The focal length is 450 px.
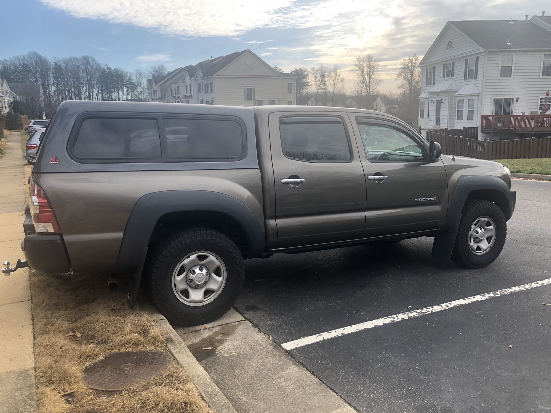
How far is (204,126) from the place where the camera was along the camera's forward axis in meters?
4.11

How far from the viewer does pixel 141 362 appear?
10.6 ft

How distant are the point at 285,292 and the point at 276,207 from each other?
3.92 ft

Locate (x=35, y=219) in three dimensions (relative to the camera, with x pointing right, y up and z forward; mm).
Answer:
(-1895, -103, 3521)

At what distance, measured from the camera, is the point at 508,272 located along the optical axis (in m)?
5.43

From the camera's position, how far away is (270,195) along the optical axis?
4.21m

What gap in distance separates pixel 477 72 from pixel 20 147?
3018 cm

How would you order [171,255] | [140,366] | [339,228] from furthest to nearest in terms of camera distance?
[339,228] → [171,255] → [140,366]

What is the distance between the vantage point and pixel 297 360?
11.5 ft

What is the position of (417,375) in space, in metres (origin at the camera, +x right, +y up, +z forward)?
(1.05, -1.25, 3.29)

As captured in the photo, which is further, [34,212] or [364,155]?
[364,155]

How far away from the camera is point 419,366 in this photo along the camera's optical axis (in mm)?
3402

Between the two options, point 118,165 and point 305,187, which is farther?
point 305,187

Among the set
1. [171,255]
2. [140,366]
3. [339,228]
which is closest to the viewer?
[140,366]

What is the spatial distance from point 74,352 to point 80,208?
3.56ft

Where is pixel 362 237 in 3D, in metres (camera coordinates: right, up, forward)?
(0.94, -0.33, 4.82)

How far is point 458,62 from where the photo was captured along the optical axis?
3338cm

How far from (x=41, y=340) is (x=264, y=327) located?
185cm

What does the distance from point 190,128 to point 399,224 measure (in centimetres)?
251

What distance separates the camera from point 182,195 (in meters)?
3.81

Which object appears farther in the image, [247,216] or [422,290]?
[422,290]

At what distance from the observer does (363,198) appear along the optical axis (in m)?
4.66

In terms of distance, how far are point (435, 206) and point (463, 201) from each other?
0.38m
